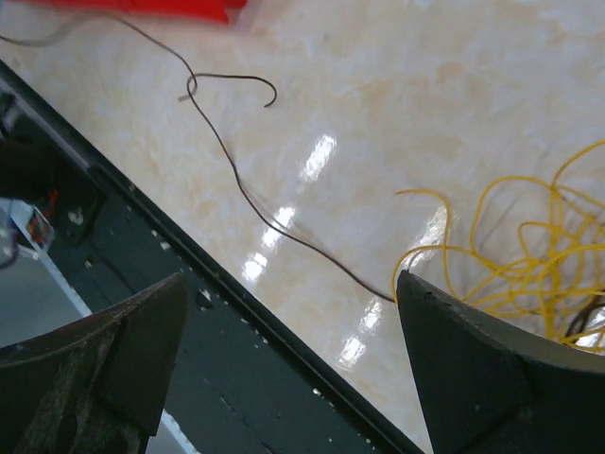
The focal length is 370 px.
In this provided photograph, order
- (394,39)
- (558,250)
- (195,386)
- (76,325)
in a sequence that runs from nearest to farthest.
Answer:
(76,325) < (558,250) < (394,39) < (195,386)

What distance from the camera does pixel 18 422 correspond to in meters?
0.058

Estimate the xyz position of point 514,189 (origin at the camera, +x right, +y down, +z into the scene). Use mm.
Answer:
(125, -24, 216)

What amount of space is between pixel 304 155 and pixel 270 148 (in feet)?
0.103

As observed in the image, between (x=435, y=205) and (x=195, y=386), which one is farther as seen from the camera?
(x=195, y=386)

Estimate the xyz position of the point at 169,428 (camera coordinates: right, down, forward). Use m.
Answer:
(-0.116, 0.173, 0.319)

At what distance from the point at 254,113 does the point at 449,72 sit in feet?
0.491

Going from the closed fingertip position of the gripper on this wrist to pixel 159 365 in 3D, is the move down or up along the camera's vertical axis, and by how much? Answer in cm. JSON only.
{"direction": "down", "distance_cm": 2.2}

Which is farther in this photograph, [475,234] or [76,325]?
[475,234]

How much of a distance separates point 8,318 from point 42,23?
0.367 metres

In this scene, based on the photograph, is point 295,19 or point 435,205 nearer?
point 435,205

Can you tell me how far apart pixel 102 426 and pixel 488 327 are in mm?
94

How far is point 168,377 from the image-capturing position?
12.5cm

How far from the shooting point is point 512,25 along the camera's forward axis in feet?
0.725

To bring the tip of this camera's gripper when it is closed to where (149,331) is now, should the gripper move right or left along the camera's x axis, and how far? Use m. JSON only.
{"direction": "left", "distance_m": 0.041}

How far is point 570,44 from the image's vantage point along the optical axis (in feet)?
0.680

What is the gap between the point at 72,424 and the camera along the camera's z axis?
2.82 inches

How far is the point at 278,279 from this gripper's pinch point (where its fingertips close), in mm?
139

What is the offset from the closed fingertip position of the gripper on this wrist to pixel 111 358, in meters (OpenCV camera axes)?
(-0.041, 0.010, -0.063)

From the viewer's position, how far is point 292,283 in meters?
0.280

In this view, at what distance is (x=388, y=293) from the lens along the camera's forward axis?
0.811 ft

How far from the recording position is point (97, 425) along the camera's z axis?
0.081m

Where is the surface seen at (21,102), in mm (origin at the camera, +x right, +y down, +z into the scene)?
(-356, -161, 463)

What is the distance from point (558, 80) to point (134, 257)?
357 millimetres

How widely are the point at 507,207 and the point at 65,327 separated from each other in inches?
8.80

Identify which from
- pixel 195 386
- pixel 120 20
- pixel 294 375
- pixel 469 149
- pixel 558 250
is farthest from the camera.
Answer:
pixel 120 20

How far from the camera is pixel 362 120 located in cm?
26.1
